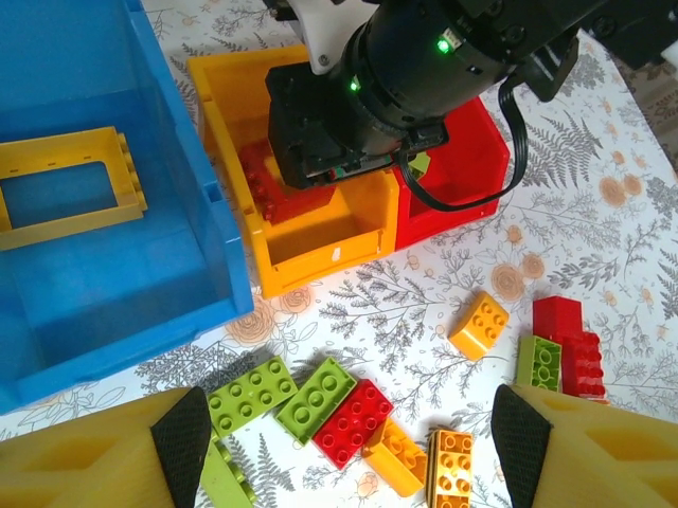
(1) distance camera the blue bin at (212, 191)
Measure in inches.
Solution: ~9.6 inches.
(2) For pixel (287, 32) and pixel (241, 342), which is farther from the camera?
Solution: Pixel (287, 32).
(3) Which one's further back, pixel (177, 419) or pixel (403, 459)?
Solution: Pixel (403, 459).
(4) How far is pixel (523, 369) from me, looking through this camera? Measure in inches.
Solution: ~15.1 inches.
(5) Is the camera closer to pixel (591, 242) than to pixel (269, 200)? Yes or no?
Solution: No.
